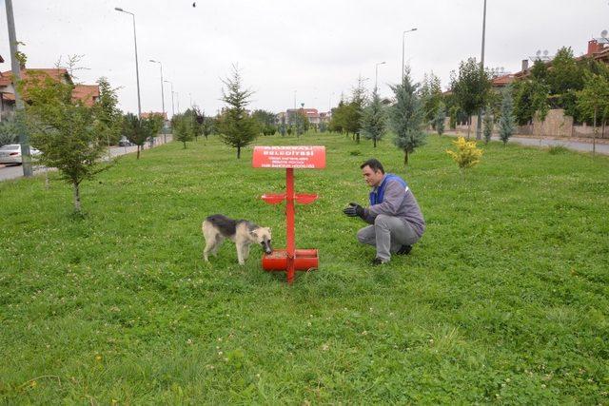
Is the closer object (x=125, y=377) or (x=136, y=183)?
(x=125, y=377)

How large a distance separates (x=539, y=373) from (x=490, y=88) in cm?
2880

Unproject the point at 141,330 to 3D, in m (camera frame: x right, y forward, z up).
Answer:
(-1.75, 4.76, -1.37)

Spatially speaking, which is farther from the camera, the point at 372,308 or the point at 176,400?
the point at 372,308

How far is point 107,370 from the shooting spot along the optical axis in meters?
3.98

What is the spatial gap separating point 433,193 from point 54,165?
9030 millimetres

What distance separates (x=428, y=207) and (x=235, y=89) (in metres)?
17.9

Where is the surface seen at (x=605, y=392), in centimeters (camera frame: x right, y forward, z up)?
(248, 366, -156)

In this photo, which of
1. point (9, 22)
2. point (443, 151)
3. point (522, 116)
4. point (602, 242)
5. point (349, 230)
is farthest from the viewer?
point (522, 116)

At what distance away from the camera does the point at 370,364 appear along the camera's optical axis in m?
4.01

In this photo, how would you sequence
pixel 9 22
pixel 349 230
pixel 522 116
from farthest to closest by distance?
pixel 522 116 → pixel 9 22 → pixel 349 230

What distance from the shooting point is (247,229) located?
650 centimetres

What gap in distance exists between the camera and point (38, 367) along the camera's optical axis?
13.4 ft

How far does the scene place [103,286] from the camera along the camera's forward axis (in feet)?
19.6

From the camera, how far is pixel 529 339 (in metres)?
4.51

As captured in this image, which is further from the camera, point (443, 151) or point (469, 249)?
point (443, 151)

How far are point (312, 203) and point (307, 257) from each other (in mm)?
4993

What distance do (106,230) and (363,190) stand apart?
6959 mm

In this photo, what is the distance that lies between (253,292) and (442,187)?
27.6ft

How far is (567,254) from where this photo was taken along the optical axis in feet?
22.0

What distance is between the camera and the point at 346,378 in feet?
12.6

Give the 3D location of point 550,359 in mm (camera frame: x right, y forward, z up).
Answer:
(2313, 4180, -1476)

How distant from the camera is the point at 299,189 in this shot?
13094 mm
